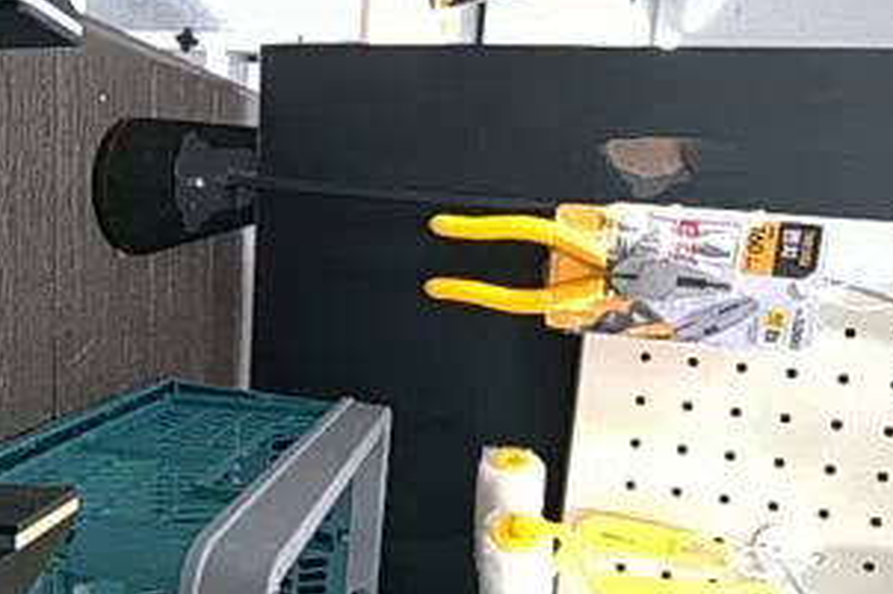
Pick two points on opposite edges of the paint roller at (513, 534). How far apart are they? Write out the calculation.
Real size: about 4.5 cm
Endpoints: (474, 534), (554, 534)
Size in the image = 554 - 474 = 80 px
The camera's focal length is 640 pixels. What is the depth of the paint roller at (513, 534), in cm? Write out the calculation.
Distance = focal length * real size / size in the image = 640 * 4.5 / 80 = 36.0 cm
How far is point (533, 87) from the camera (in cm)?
47.6
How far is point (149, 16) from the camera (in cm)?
131.6
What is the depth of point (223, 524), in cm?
22.4
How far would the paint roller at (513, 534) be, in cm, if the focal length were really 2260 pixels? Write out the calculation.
Distance = focal length * real size / size in the image = 2260 * 4.5 / 80 = 127.1 cm
